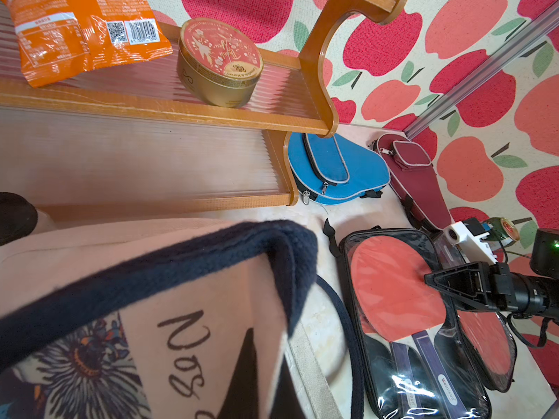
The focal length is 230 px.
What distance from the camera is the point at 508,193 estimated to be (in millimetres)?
682

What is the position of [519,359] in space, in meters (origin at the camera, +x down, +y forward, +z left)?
(0.309, 0.580, -0.525)

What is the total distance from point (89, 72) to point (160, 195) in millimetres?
171

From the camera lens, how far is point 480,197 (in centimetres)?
72.9

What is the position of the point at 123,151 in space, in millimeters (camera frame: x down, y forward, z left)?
(-85, 345, 247)

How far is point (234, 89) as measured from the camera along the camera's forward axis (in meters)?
0.255

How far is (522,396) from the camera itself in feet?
1.746

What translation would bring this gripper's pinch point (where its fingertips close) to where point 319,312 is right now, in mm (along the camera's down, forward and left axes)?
(109, 298, -73)

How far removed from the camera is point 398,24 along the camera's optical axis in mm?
503

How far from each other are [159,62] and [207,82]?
69mm

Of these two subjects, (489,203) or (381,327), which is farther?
(489,203)

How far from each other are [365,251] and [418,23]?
46.3cm

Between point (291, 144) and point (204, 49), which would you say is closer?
point (204, 49)

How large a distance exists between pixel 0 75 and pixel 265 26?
14.75 inches

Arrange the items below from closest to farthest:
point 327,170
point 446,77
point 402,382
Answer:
point 402,382 → point 327,170 → point 446,77

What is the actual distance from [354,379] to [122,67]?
480mm

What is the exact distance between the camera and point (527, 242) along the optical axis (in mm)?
660

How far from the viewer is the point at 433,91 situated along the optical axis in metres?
0.726

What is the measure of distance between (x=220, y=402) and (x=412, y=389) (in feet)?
1.212

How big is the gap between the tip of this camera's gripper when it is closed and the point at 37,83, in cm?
25.3

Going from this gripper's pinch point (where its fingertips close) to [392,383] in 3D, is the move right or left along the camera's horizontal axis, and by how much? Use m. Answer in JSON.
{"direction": "right", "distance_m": 0.172}

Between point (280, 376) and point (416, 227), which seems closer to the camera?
point (280, 376)

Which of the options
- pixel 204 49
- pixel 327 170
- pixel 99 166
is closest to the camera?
pixel 204 49

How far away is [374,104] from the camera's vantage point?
2.271ft

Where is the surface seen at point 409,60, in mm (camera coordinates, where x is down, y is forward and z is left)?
(-340, 597, -311)

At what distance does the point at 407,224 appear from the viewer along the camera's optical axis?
60.3 cm

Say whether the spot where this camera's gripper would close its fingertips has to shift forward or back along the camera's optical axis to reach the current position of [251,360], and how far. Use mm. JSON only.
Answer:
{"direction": "back", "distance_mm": 22}
